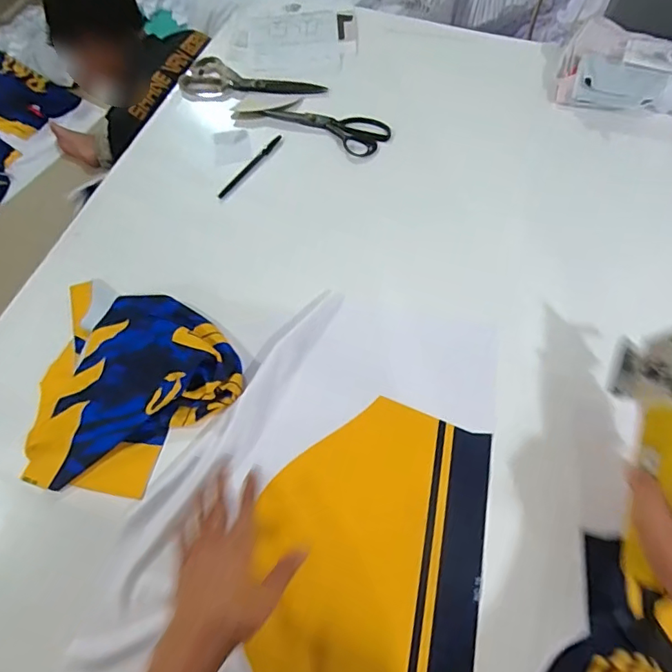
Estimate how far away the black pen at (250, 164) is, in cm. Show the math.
Edges: (218, 198), (281, 136)
Actual size across the view ≈ 13.7 cm
Size in pixels = √((281 − 218)² + (198 − 136)²) = 88 px
Focal length ≈ 500 px
Depth = focal length × actual size ÷ size in pixels = 500 × 13.7 ÷ 88 = 77.8 cm
